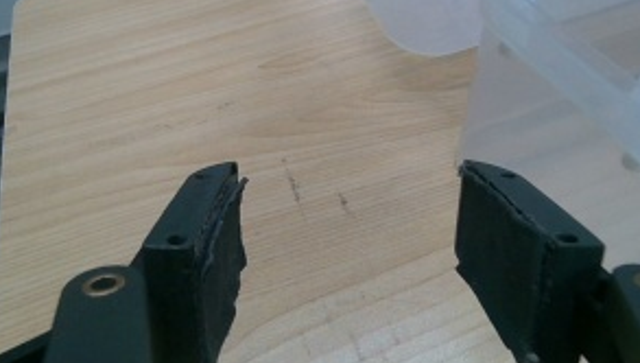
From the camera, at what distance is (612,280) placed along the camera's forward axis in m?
0.070

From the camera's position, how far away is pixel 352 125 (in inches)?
10.59

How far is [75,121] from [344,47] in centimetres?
17.6

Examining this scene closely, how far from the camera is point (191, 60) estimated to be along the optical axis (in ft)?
1.024

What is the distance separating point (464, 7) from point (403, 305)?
0.157m

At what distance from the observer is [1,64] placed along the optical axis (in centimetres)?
127.0

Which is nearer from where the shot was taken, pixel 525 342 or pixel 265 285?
pixel 525 342

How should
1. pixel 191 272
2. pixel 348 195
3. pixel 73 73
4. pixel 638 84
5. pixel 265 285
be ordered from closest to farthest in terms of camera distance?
pixel 191 272
pixel 638 84
pixel 265 285
pixel 348 195
pixel 73 73

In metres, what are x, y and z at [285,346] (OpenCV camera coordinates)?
(-0.015, 0.067, 0.195)

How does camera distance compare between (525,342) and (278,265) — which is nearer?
(525,342)

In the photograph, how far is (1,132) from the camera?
3.652 feet

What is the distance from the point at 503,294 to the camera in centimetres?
8.7

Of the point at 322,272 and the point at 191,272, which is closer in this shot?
the point at 191,272

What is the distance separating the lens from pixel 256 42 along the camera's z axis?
32.0 cm

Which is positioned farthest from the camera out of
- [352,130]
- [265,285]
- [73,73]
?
[73,73]

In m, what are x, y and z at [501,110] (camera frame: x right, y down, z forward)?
(0.074, -0.029, 0.197)

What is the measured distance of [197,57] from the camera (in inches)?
12.36

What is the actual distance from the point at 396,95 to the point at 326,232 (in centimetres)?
10.2

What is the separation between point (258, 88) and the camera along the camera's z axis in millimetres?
292

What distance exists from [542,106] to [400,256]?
3.45 inches

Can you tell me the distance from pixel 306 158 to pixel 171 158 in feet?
0.248

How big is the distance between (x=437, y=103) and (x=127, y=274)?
235mm

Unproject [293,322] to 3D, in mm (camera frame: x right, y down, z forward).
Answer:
(-11, 59, 202)
